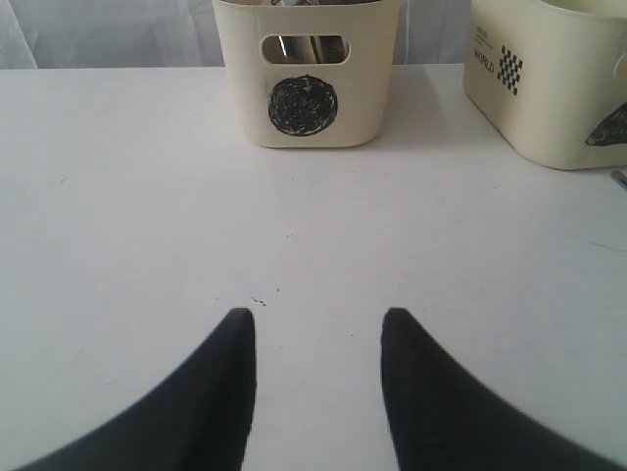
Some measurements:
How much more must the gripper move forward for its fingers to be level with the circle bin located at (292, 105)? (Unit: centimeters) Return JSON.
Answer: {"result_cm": 36.5}
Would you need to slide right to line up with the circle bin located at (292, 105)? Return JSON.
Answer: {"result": false}
